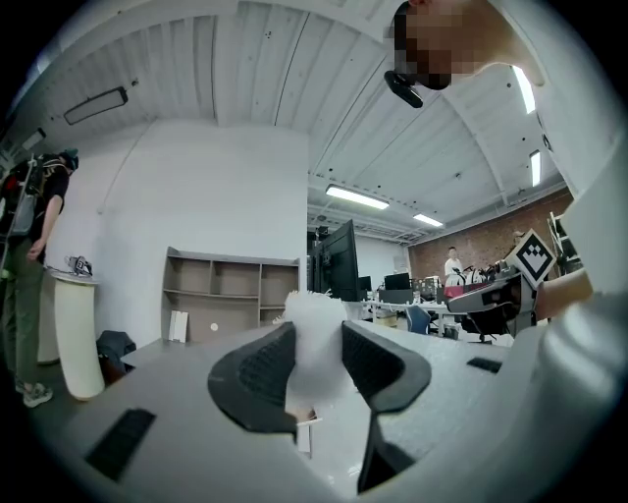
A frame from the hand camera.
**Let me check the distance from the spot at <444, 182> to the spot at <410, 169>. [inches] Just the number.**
38.3

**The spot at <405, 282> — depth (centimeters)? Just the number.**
234.4

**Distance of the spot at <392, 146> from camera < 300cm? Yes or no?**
Yes

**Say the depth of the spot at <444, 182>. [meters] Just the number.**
2.244

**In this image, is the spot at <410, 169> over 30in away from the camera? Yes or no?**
Yes

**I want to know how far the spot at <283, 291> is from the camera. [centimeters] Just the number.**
104.5

